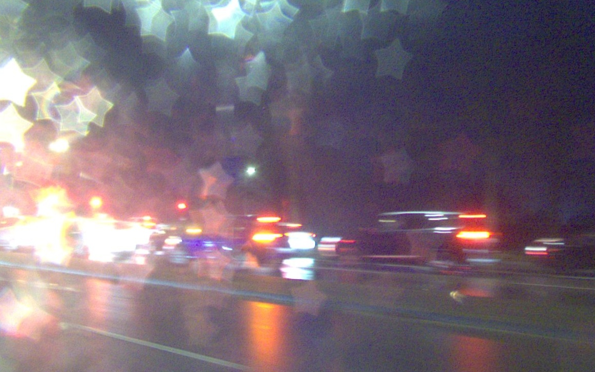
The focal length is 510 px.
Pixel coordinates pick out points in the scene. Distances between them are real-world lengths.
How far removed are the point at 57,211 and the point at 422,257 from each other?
45.1 m

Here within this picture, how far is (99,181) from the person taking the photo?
43502mm

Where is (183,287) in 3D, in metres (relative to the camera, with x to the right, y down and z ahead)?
(-2.42, 2.07, 10.48)

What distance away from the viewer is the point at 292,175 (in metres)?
29.6

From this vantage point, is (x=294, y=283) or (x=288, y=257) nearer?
(x=294, y=283)

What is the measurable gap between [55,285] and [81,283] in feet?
1.82

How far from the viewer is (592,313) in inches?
285

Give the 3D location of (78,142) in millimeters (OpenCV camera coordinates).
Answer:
(-17969, -3481, 40472)

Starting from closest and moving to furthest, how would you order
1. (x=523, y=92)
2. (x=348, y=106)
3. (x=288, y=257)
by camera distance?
(x=288, y=257) < (x=523, y=92) < (x=348, y=106)

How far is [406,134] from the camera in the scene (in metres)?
39.4

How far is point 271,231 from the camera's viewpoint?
45.1ft

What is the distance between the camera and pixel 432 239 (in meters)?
14.0

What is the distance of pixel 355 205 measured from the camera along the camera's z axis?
60.8m

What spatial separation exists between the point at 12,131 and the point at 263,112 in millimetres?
21123

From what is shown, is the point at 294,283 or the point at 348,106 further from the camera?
the point at 348,106

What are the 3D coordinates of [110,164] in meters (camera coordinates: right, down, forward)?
(-15.60, -1.78, 41.45)

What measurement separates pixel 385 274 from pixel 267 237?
3.20 meters

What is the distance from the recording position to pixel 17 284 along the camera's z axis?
1100 centimetres

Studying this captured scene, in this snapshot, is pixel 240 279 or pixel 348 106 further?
pixel 348 106

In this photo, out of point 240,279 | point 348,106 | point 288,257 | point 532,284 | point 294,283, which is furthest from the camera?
point 348,106

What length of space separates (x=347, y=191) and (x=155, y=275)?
4850 centimetres

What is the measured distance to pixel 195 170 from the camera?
47504mm

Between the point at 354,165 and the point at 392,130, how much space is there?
23014 millimetres
